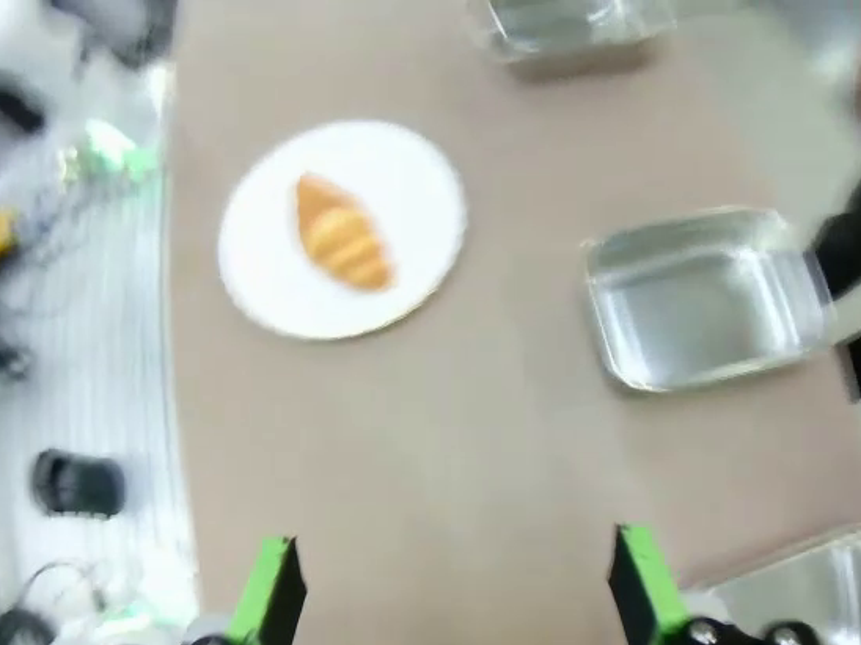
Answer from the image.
How wide is the golden-brown croissant at (340, 239), so I know how far to open the claw in inches? Just the number.
Answer: 2.4
Report the depth value at the golden-brown croissant at (340, 239). Report lengths in inches. Just the number.
Answer: 17.8
